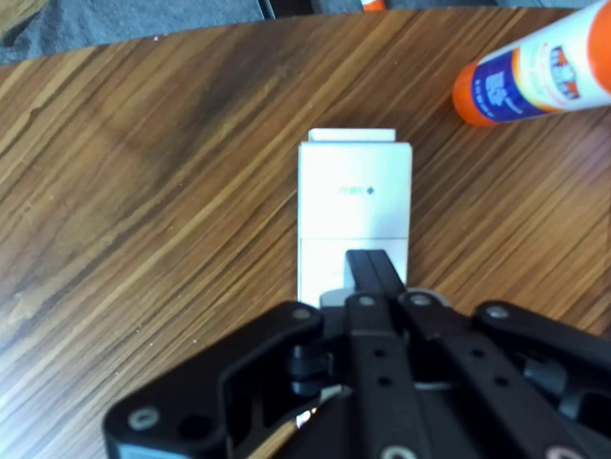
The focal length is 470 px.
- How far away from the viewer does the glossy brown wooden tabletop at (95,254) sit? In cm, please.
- 18.9 centimeters.
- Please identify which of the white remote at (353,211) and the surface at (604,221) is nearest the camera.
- The white remote at (353,211).
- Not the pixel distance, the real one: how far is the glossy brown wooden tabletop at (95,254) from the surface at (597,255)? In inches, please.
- 8.5 inches.
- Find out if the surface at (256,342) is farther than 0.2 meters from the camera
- No.
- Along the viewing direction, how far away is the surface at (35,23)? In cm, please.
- 67.1 centimeters.
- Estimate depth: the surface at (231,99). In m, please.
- 0.187 meters.
